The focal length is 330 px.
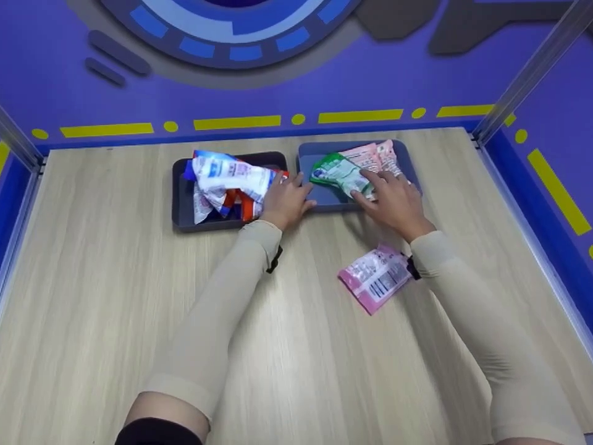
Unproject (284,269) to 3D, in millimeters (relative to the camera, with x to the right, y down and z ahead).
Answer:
(-26, 98, 690)

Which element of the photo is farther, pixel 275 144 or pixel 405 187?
pixel 275 144

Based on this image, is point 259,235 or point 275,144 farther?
point 275,144

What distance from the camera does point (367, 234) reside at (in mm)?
753

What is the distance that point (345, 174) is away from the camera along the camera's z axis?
2.568 feet

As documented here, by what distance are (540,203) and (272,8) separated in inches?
29.32

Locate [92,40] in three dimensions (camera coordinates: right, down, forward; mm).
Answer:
(-386, -345, 573)

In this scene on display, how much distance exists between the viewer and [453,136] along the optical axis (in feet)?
3.033

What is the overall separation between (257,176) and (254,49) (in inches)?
10.05

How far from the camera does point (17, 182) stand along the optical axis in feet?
2.418

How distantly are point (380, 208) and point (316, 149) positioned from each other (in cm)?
28.1

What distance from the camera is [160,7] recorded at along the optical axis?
55.0cm

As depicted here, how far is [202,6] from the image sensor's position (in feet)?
1.856

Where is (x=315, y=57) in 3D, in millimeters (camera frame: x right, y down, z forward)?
(39, -355, 702)

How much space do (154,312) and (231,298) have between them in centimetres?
24.9

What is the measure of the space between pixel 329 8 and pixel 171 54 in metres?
0.316

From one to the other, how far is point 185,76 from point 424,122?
62.7 centimetres

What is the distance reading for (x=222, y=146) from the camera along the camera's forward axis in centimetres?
84.5

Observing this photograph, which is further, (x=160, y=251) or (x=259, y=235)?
(x=160, y=251)

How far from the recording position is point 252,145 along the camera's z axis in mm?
854

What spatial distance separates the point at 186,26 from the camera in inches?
22.86
